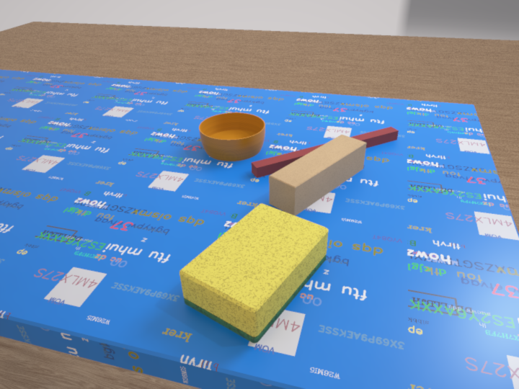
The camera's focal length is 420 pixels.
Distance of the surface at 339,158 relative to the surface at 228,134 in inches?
7.1
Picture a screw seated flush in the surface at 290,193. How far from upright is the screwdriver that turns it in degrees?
90
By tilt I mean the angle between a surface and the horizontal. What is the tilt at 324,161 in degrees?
0
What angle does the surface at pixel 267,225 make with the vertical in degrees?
90
